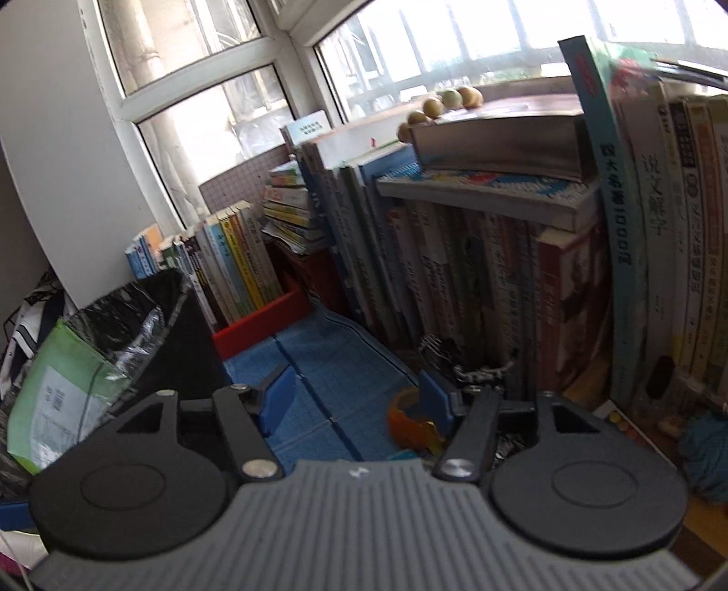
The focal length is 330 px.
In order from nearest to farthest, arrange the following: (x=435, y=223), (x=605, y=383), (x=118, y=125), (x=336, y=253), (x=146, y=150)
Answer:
(x=605, y=383) → (x=435, y=223) → (x=336, y=253) → (x=118, y=125) → (x=146, y=150)

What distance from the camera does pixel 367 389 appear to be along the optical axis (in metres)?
0.415

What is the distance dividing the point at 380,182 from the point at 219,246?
0.421 m

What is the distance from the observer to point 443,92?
0.269m

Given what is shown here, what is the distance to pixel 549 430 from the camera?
0.065 meters

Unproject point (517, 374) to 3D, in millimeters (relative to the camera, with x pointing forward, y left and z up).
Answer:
(263, -134, -73)

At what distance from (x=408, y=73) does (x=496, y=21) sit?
249 millimetres

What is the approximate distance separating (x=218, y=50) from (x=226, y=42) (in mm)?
31

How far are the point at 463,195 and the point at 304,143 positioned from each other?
21.3 cm

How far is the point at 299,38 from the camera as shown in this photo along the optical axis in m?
0.633

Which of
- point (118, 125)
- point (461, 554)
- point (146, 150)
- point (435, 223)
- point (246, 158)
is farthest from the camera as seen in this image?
point (246, 158)

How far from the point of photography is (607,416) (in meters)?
0.183

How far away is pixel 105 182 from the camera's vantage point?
57.9cm

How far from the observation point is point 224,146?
73.0cm

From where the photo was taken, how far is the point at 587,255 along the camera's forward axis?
0.499 ft

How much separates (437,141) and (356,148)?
0.145 meters

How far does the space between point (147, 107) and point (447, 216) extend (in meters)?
0.735

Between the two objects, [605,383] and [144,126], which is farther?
[144,126]

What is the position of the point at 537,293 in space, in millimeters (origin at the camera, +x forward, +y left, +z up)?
(220, -126, -4)

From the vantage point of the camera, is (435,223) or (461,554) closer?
(461,554)

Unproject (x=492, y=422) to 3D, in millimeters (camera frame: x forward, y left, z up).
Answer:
(72, -31, -32)

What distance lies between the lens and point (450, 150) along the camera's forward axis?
0.802ft

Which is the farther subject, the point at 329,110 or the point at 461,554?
the point at 329,110
